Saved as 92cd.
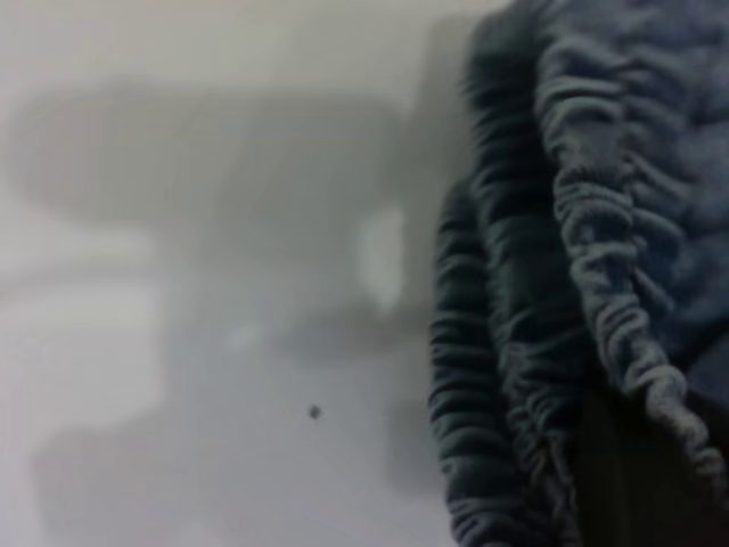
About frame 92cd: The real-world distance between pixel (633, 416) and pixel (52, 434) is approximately 5 inches.
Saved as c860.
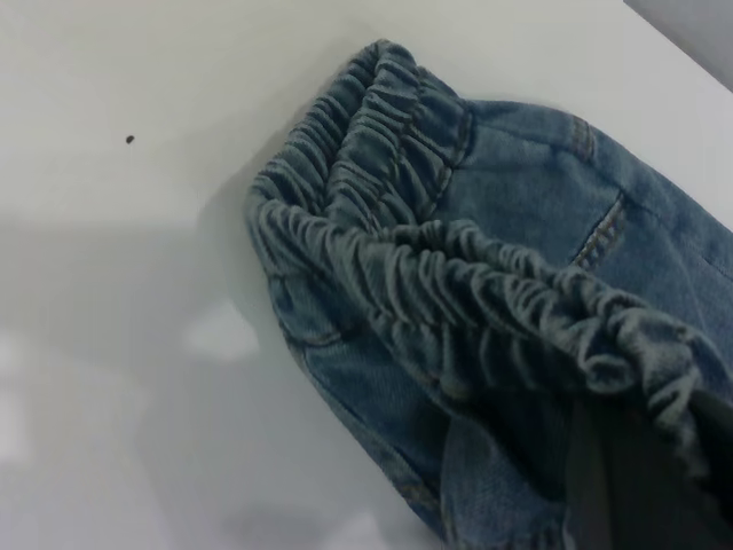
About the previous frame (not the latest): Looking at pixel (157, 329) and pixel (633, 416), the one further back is pixel (157, 329).
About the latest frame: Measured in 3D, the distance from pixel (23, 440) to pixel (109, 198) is 3 inches.
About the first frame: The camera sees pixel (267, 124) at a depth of 7 inches.
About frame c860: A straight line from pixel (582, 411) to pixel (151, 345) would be 6 inches long.
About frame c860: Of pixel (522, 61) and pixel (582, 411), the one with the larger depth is pixel (522, 61).
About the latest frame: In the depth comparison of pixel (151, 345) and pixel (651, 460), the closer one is pixel (651, 460).
